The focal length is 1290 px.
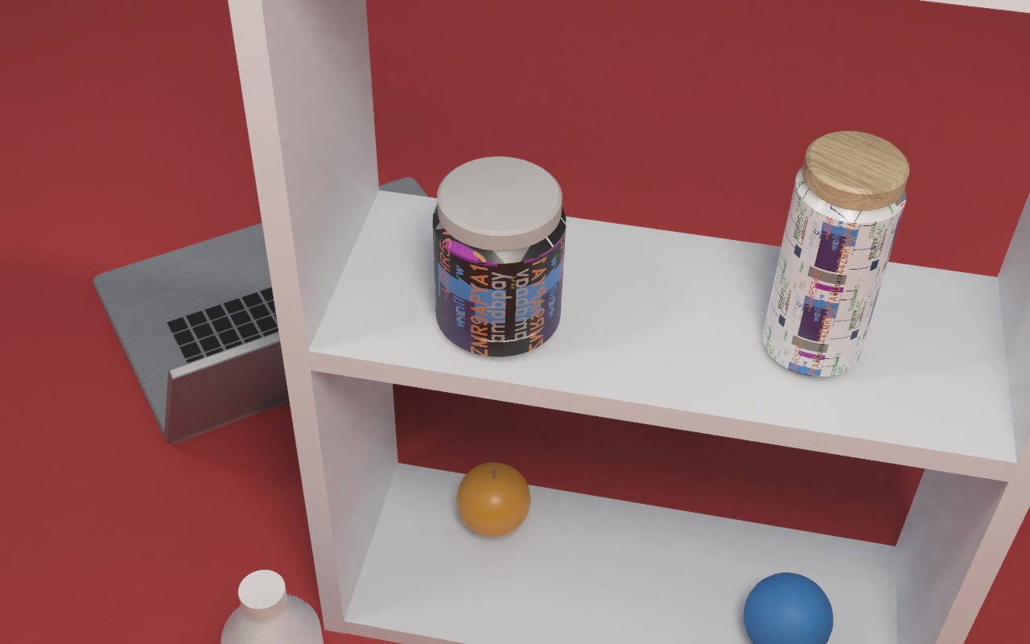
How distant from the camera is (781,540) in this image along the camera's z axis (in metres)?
1.07

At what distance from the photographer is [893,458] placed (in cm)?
76.3

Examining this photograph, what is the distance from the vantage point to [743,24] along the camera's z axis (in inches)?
66.05

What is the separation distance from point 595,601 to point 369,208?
0.37m

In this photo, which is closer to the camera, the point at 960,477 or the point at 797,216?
the point at 797,216

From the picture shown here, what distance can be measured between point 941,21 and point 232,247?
97.5 centimetres

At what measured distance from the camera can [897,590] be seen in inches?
40.74

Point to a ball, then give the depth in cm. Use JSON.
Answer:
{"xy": [788, 611], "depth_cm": 95.0}

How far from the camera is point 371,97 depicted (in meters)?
0.86

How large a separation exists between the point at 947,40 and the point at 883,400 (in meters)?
1.03

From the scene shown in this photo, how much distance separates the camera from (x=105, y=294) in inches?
50.23

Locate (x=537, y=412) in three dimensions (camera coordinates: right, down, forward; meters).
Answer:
(0.020, 0.083, 1.191)

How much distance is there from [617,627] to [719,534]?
0.417ft

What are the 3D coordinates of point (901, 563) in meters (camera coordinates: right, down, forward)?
(0.309, 0.193, 1.035)

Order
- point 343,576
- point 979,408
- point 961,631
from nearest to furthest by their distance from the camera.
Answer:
point 979,408 → point 961,631 → point 343,576

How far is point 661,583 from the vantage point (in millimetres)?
1040

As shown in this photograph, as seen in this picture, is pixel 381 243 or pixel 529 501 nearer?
pixel 381 243

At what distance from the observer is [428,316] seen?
0.82 meters
